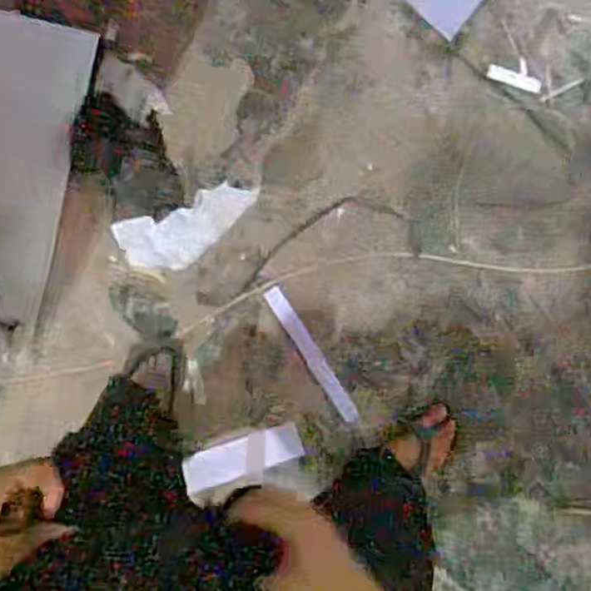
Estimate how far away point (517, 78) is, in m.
1.35
